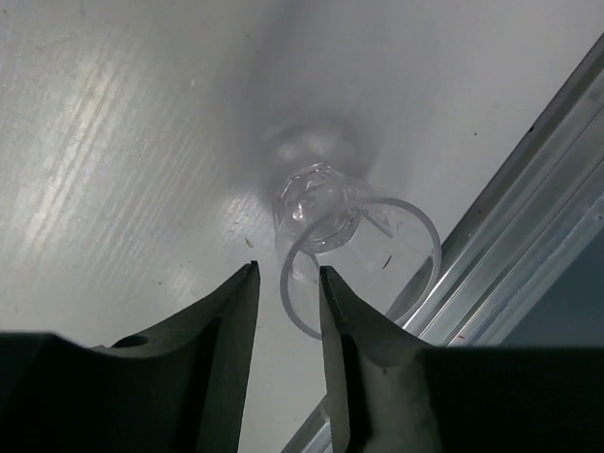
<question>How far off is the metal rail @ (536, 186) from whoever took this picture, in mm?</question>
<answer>Looks like 230mm.</answer>
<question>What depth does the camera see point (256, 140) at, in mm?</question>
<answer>About 180mm.</answer>
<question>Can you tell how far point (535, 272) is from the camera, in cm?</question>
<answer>It's about 26.2cm away.</answer>
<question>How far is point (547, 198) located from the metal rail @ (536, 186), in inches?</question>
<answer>Approximately 0.6in.</answer>
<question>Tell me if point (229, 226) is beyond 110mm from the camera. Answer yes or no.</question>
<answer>yes</answer>
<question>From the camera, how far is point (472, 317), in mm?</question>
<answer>It's about 269mm away.</answer>
